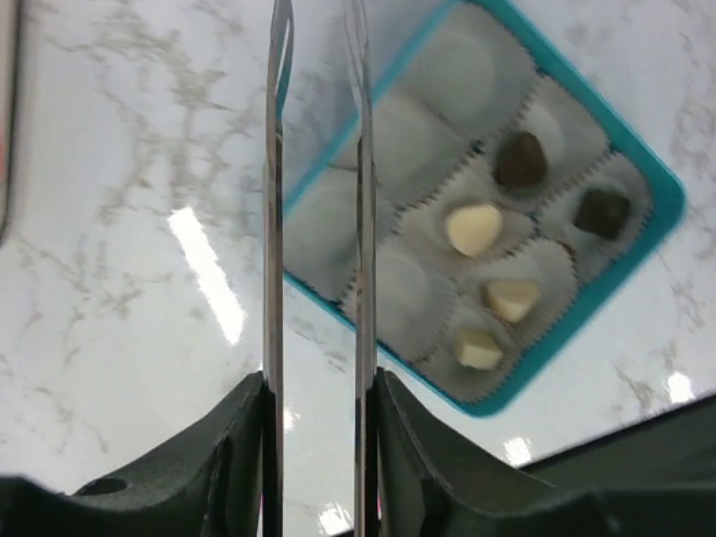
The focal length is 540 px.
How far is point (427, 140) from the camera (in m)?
0.313
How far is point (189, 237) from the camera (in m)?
0.345
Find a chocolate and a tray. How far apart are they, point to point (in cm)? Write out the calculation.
Chocolate: at (522, 164), depth ≈ 32.8 cm
Tray: at (470, 144), depth ≈ 31.5 cm
Offset in the image plane ≈ 3.6 cm
Depth offset = 32.8 - 31.5 = 1.3 cm
Total distance = √(offset in the image plane² + depth offset²) = √(3.6² + 1.3²) = 3.8 cm
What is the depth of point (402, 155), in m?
0.315
